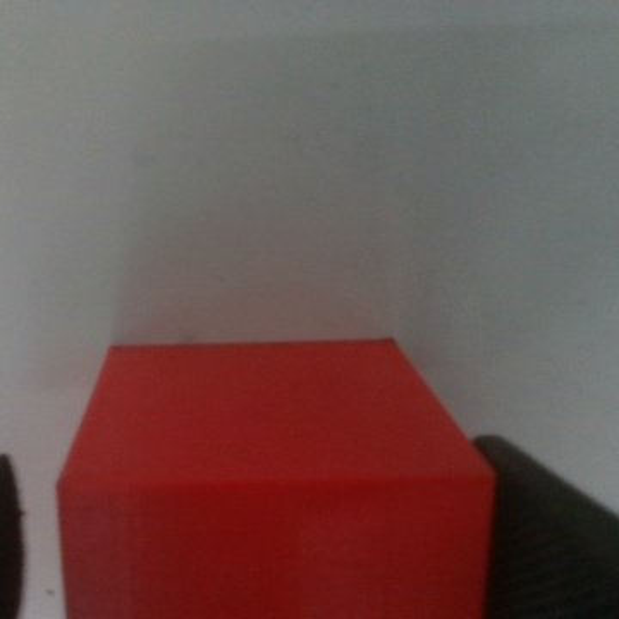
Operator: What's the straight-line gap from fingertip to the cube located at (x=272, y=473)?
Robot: About 1.1 inches from the cube located at (x=272, y=473).
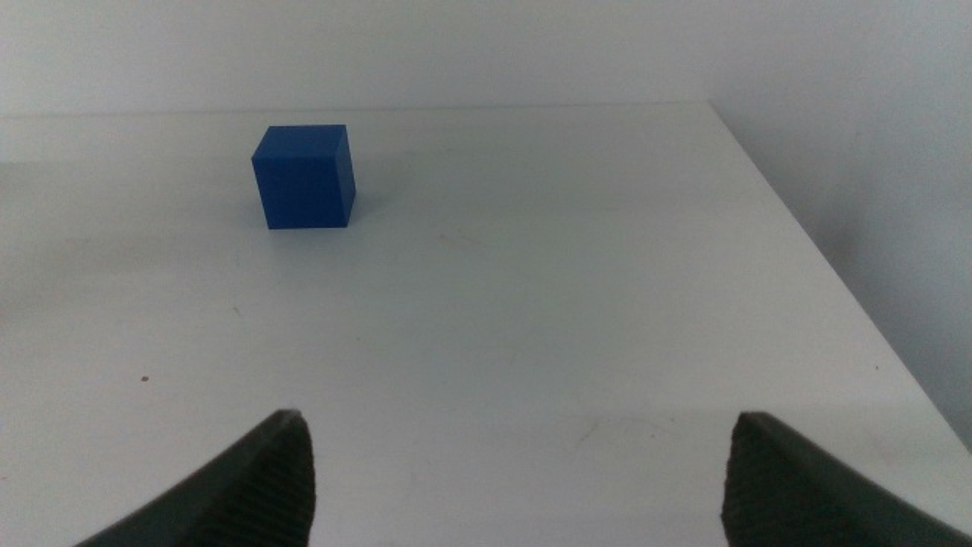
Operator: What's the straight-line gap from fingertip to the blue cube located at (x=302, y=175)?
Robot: About 13.8 inches from the blue cube located at (x=302, y=175).
